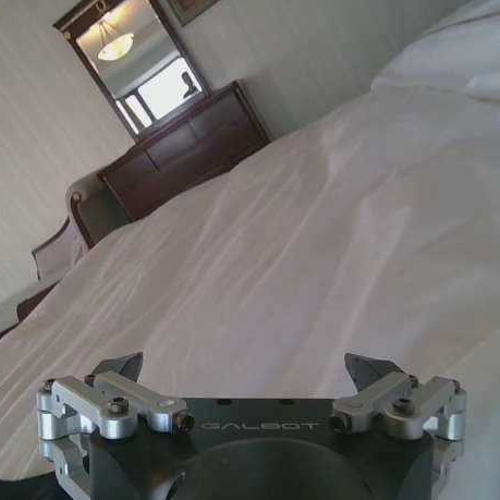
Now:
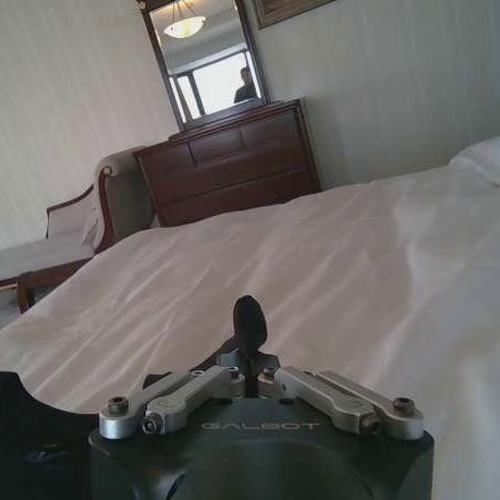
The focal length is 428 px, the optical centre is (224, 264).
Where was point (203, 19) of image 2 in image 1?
[131, 35]
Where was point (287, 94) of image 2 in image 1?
[225, 80]
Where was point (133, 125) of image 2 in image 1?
[91, 150]
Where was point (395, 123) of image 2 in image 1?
[333, 79]
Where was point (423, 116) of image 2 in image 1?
[356, 65]
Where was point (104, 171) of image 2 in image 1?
[73, 198]
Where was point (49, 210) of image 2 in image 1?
[34, 252]
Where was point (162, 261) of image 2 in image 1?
[134, 243]
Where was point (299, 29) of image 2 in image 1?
[219, 17]
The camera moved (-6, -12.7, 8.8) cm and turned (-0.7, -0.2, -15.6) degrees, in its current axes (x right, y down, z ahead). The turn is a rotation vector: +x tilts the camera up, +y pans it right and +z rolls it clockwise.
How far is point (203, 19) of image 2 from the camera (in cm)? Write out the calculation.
Same point in image 1: (131, 35)
Lens distortion: small
Corrected for the turn = (131, 35) rotated by (0.7, 0.2, 15.6) degrees = (198, 12)
Shift in y = 12 - 19 = -7 px, too small to triangulate
Depth by eye ≈ 290.7 cm
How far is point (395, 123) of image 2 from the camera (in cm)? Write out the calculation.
Same point in image 1: (333, 79)
Lens distortion: small
Corrected for the turn = (333, 79) rotated by (0.7, 0.2, 15.6) degrees = (382, 109)
Shift in y = 109 - 123 = -14 px
Pixels from centre = 109 - 264 = -155 px
Depth = (focal length · move down - pixels from centre · move ahead) / shift = (428 · (-12.7) - (-155) · 8.8) / (-14) = (-5435.6 - (-1364)) / (-14) = -4071.6 / (-14) = 290.8 cm
